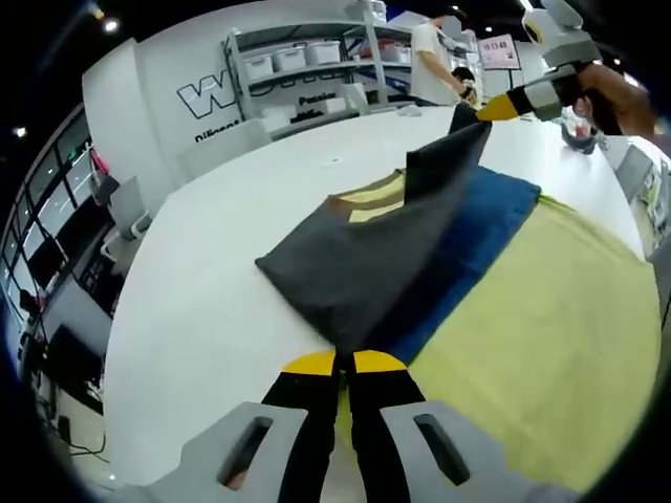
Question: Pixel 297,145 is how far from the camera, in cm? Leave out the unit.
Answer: 67.6

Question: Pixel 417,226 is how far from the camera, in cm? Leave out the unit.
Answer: 16.9

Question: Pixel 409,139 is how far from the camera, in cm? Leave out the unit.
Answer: 47.7

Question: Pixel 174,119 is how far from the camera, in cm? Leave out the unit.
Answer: 154.5

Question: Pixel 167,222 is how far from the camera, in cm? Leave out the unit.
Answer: 42.4

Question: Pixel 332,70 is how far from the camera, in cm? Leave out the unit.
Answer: 219.8

